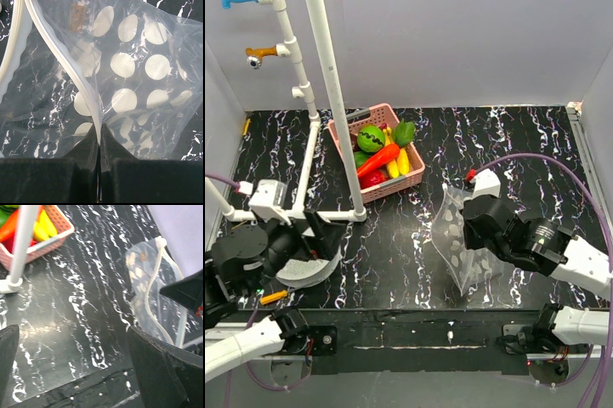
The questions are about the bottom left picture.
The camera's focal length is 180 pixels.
Are my fingertips within 17cm of the basket at (61,234)?
No

